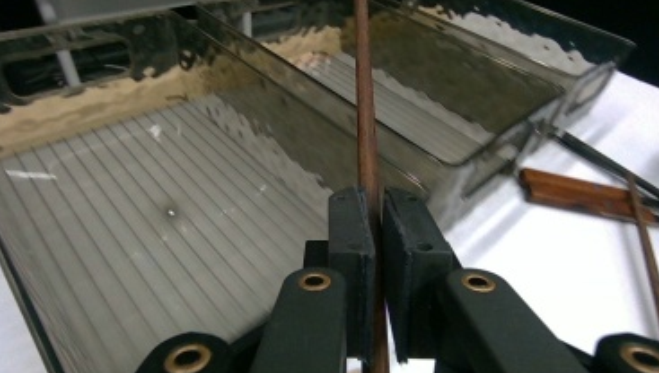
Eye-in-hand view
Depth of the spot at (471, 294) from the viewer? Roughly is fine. 7 cm.
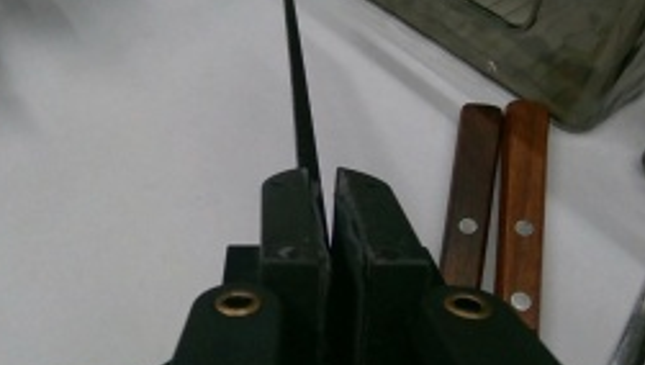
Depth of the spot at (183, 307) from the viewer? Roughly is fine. 19 cm.
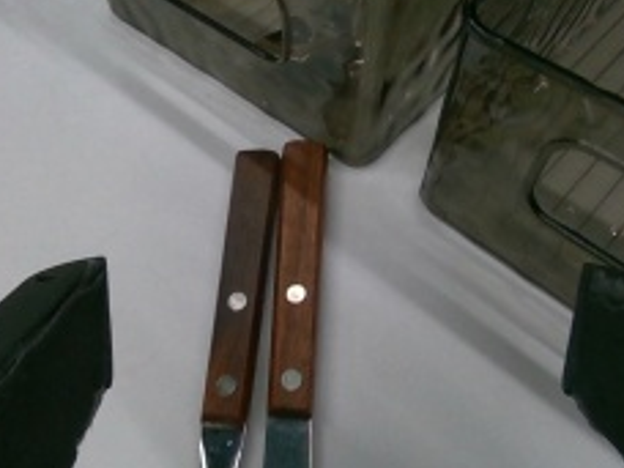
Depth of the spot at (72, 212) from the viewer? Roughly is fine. 21 cm.
